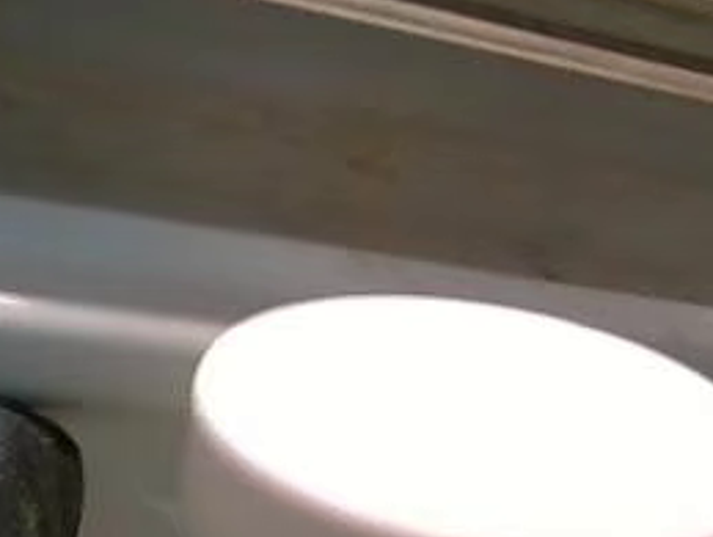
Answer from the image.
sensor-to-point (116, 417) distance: 97 mm.
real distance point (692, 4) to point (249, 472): 78 mm.
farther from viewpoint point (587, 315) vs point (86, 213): Point (587, 315).
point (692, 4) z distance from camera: 121 mm.
